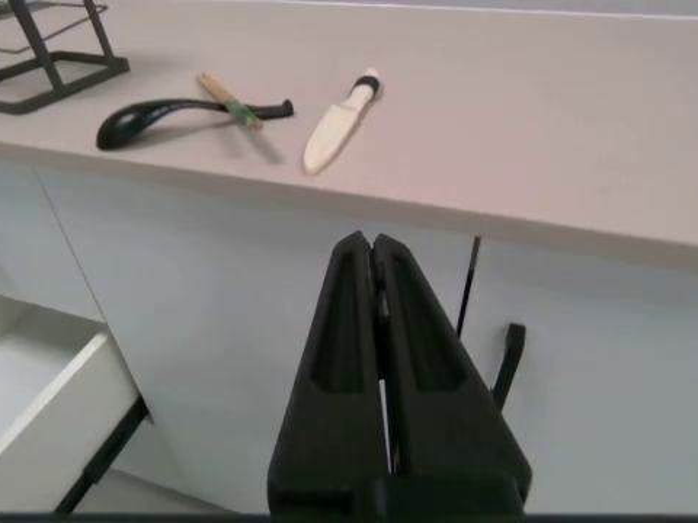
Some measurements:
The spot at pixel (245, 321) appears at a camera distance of 18.5 inches.
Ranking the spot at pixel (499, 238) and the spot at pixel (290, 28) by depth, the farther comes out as the spot at pixel (290, 28).
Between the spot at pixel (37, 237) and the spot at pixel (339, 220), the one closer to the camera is the spot at pixel (339, 220).
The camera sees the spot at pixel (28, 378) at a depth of 27.5 inches.
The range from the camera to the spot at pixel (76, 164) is 14.9 inches.
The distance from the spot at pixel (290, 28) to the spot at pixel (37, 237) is 18.6 inches.
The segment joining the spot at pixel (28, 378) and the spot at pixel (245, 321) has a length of 18.2 inches.
